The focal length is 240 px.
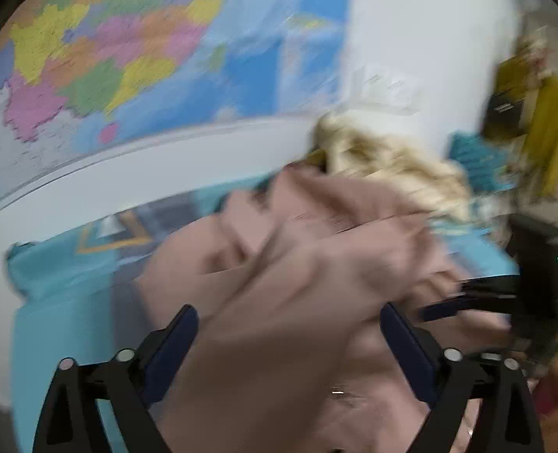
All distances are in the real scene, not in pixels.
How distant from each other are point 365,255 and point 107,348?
37.2cm

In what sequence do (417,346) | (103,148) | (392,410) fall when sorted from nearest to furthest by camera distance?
1. (417,346)
2. (392,410)
3. (103,148)

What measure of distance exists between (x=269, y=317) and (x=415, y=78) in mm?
643

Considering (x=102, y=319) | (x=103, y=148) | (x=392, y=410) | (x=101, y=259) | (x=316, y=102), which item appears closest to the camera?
(x=392, y=410)

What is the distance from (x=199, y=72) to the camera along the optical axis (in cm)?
28.0

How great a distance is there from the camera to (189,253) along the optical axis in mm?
285

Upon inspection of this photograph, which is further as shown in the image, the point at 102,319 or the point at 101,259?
the point at 101,259

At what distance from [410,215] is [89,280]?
0.538 m

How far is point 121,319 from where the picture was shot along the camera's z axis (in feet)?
0.781

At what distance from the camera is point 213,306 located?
0.244 metres

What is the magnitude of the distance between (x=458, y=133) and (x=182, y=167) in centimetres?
95.0

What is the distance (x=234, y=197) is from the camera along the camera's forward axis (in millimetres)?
355

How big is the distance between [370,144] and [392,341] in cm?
39.2

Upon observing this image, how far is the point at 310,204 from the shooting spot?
0.398m

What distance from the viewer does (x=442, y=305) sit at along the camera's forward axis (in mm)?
191

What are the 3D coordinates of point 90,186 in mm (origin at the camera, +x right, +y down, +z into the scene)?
(-292, -66, 283)

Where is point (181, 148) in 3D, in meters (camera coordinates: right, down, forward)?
(-0.152, -0.123, 0.338)

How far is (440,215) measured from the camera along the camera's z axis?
0.421 meters

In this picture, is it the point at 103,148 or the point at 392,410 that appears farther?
the point at 103,148

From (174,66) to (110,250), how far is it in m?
0.308

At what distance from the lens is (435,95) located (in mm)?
528

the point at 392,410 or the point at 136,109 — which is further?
the point at 136,109

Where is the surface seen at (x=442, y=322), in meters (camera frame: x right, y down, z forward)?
(0.217, 0.126, 0.245)
